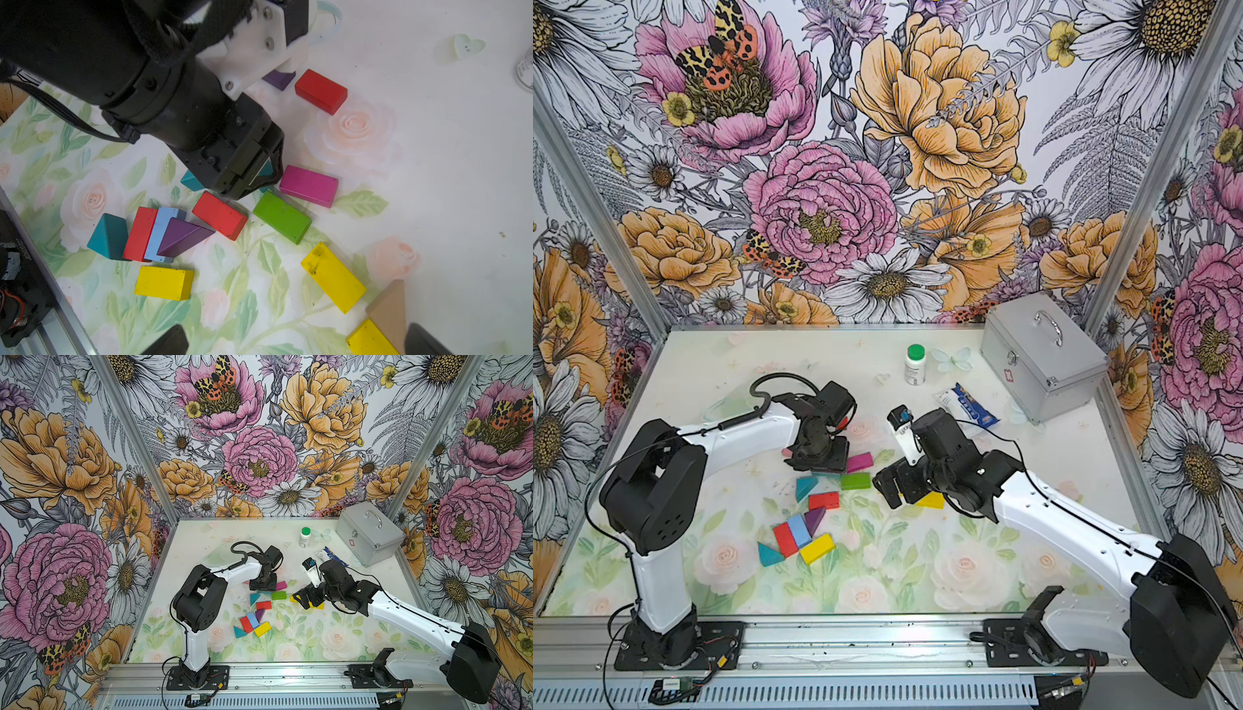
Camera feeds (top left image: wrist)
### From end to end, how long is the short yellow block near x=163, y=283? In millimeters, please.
62

